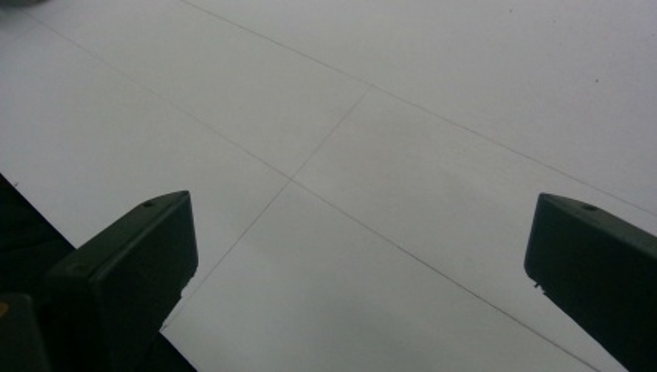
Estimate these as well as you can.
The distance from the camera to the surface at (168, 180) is 22cm.
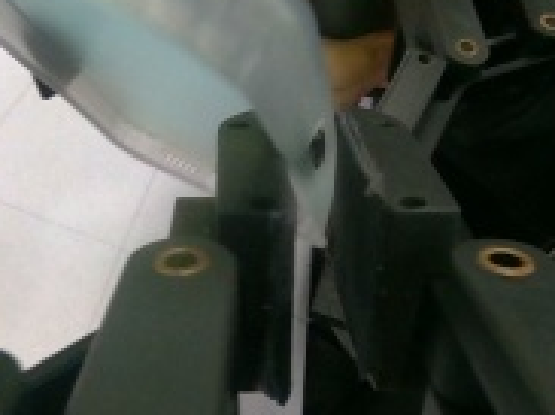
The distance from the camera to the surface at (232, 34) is 9cm.
